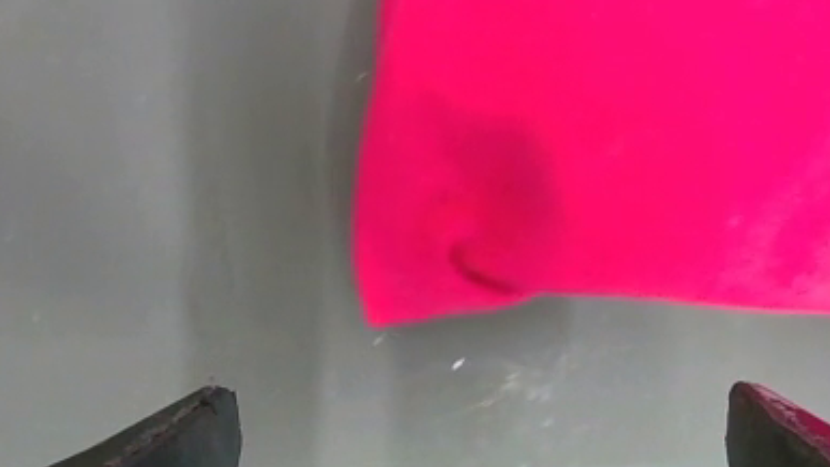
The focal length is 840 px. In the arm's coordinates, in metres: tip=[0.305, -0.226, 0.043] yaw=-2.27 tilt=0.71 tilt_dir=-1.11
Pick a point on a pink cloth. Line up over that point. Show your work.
Pink cloth: at (755, 44)
Where the gripper would land: (435, 360)
Gap right in the image ≈ 0.058 m
Gap up in the image ≈ 0.063 m
Image right, in the arm's axes = (cos(yaw), sin(yaw)) = (cos(-2.27), sin(-2.27)) = (-0.644, -0.765)
Image up, in the arm's axes = (-sin(yaw), cos(yaw)) = (0.765, -0.644)
Move = gap right * image right + gap up * image up = 0.058 * (-0.644, -0.765) + 0.063 * (0.765, -0.644) = (0.011, -0.085) m
Goal = tip + move = (0.305, -0.226) + (0.011, -0.085) = (0.316, -0.311) m
Distance to move = sqrt(0.011^2 + (-0.085)^2) = 0.086 m
Lined up already (within 0.02 m)? 0.086 >= 0.02, so no
